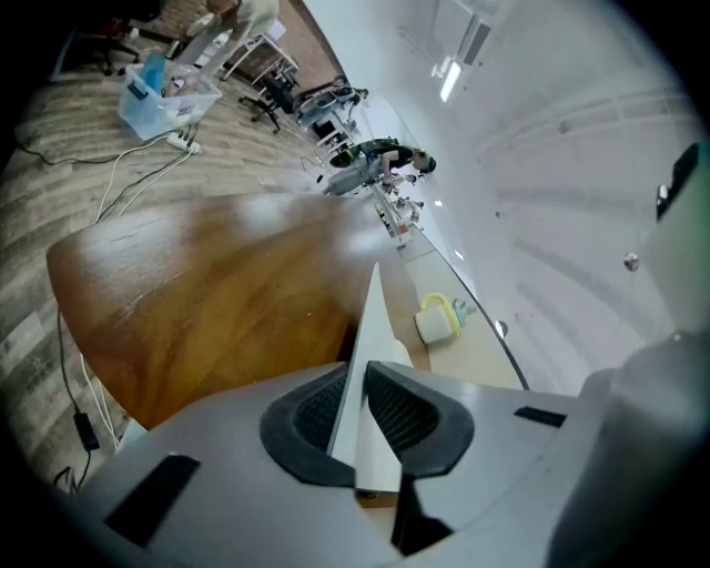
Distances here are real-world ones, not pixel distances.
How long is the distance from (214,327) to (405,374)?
10.9 cm

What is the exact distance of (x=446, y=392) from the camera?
6.2 centimetres

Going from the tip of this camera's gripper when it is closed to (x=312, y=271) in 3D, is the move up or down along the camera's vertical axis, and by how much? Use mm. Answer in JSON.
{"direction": "up", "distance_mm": 62}

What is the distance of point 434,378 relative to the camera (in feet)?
0.25

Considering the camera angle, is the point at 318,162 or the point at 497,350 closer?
the point at 497,350

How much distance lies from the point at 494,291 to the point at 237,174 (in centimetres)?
585.4

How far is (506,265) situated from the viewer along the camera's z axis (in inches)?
145.55

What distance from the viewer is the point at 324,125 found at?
11.066 ft

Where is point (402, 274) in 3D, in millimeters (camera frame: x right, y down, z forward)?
(196, -21, 720)

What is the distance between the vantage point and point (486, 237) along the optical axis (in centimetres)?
377.5

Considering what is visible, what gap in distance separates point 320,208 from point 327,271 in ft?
0.39

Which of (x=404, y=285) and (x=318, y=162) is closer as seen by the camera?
(x=404, y=285)

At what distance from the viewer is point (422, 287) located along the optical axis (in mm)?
994

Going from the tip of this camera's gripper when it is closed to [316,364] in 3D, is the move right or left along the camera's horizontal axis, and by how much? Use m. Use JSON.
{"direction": "left", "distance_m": 0.041}

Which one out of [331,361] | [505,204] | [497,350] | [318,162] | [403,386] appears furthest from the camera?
[505,204]

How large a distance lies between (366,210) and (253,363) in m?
0.61

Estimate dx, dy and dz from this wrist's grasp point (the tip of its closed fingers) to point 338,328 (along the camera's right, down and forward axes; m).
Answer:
(-0.027, -0.001, 0.059)

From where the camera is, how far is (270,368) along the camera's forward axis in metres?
0.09

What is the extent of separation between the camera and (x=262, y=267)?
0.387 feet

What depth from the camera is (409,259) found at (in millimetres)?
1538

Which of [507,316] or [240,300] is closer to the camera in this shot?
[240,300]

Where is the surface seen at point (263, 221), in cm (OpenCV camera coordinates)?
(-8.5, -5.3, 13.5)

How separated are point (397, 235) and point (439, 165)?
3.40m

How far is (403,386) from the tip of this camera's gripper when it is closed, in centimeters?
4.0

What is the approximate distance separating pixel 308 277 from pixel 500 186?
5155 mm

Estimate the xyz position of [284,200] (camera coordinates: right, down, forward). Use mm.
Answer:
(-86, -93, 176)

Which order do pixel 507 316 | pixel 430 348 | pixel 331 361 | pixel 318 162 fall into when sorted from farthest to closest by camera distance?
pixel 507 316
pixel 318 162
pixel 430 348
pixel 331 361
